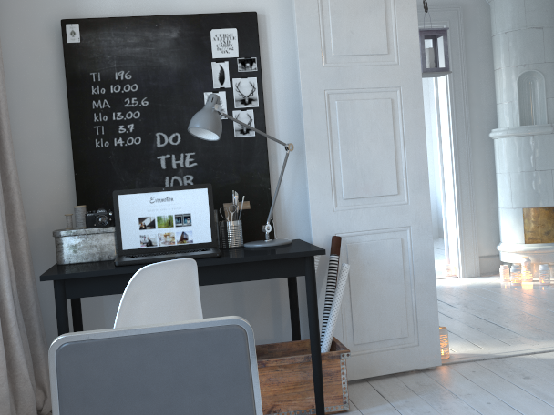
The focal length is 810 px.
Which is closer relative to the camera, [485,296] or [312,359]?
[312,359]

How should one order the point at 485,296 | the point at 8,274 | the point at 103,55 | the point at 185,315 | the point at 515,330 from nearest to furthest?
the point at 185,315 → the point at 8,274 → the point at 103,55 → the point at 515,330 → the point at 485,296

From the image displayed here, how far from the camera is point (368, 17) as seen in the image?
406cm

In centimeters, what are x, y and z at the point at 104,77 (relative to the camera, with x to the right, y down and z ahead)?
(-84, -63, 395)

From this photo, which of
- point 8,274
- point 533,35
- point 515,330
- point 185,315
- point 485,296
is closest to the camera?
point 185,315

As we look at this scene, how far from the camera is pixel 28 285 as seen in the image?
366cm

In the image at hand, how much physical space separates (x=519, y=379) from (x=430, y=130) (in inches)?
312

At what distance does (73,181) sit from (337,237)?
1.33 meters

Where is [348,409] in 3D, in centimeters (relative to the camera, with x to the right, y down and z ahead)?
(32, 91, 361)

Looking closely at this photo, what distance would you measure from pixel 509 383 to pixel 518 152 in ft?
11.6

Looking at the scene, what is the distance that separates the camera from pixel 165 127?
3.99m

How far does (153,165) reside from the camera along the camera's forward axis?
13.1 feet

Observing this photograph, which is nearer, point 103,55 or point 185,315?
point 185,315

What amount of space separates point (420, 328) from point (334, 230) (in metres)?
0.71

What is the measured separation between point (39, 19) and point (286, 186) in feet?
4.77

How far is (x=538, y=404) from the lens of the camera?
349 centimetres

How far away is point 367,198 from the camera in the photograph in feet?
13.4

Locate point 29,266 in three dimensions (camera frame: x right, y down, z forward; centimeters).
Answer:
(-111, 26, 367)

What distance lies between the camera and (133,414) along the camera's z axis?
1.73 metres

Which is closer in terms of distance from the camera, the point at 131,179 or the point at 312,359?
the point at 312,359

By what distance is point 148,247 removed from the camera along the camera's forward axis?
367 centimetres

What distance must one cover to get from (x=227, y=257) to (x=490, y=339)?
2.14m

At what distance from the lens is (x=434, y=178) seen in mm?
11540
